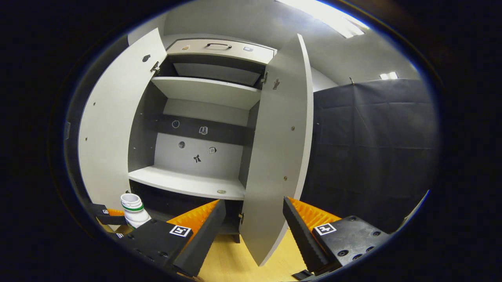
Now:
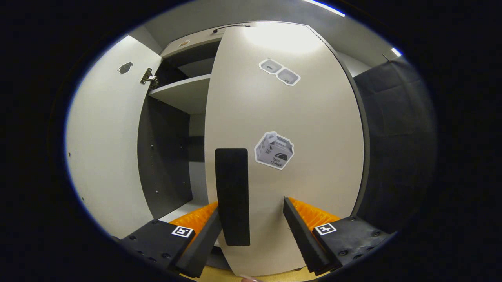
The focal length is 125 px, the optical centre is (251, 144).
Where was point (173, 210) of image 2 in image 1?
[139, 168]
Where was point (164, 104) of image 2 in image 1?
[156, 87]
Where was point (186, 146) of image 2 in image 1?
[160, 120]
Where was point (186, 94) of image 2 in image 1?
[174, 86]
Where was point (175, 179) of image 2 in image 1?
[147, 143]
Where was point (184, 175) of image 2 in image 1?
[152, 142]
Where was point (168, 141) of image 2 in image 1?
[150, 114]
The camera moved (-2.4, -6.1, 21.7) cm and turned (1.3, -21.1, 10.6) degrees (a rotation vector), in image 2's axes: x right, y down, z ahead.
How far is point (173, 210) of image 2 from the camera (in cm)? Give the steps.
Same point in image 1: (139, 168)
Lens distortion: too large to triangulate
Depth by eye ≈ 32.0 cm
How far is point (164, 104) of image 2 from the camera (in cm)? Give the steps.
Same point in image 1: (156, 87)
Lens distortion: too large to triangulate
Depth by eye ≈ 32.3 cm
